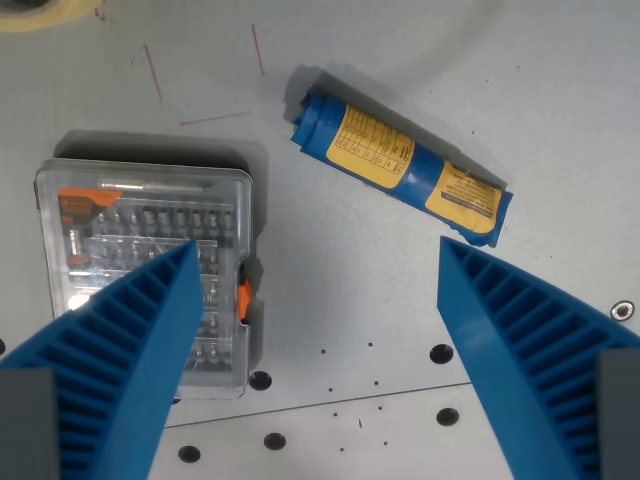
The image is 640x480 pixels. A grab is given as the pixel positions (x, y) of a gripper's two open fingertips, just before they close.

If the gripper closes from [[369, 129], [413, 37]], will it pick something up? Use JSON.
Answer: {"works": false, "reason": "finger_hits_object"}

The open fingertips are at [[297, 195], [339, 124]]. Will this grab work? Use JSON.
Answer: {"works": false, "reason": "finger_hits_object"}

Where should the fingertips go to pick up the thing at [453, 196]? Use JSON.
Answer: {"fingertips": [[377, 203], [426, 123]]}

